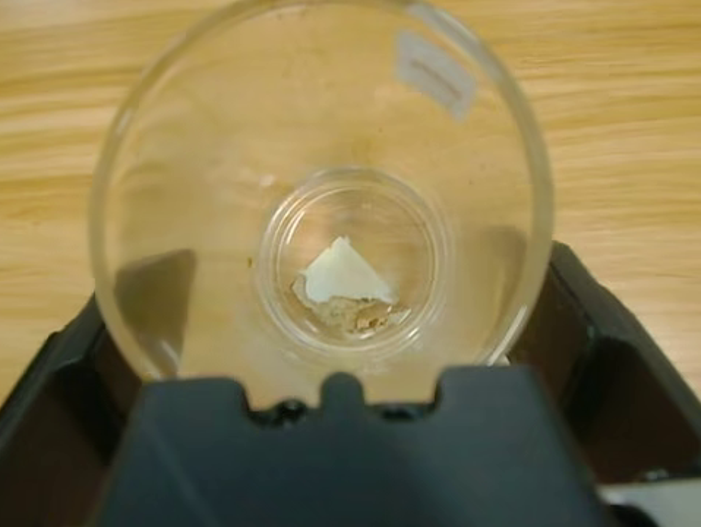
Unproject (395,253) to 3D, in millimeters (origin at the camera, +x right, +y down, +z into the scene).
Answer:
(15, -3, 144)

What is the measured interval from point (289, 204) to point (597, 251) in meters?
0.100

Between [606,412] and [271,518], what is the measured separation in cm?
7.1

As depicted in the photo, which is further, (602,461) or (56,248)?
(56,248)

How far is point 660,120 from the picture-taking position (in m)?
0.143

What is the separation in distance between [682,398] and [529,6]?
5.35 inches

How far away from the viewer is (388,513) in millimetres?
43

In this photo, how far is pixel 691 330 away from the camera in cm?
13.5

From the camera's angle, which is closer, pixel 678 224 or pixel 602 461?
pixel 602 461

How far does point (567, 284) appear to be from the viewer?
9.4cm

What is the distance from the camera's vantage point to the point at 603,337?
3.17 inches

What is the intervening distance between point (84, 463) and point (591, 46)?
18.3 cm

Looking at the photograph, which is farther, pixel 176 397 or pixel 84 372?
pixel 84 372

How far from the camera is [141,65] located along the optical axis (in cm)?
16.5

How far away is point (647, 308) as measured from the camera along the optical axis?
0.137m

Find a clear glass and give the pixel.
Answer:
[322, 183]

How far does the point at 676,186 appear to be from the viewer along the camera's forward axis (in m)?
0.140

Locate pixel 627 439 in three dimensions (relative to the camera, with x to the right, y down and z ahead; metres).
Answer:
(0.051, 0.033, 0.080)
